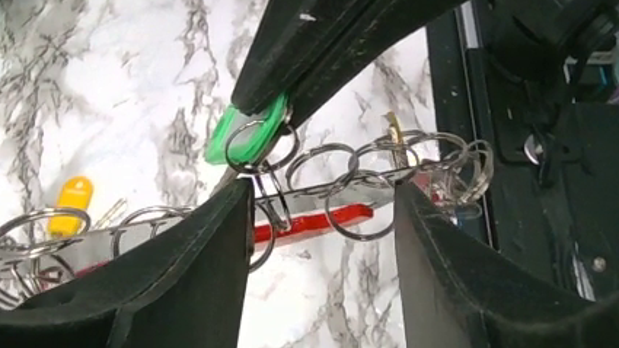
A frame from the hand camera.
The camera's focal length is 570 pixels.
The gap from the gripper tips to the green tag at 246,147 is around 27 millimetres.
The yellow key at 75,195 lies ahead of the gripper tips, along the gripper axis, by 145 millimetres.
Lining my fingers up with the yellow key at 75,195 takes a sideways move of 193 millimetres to the left.
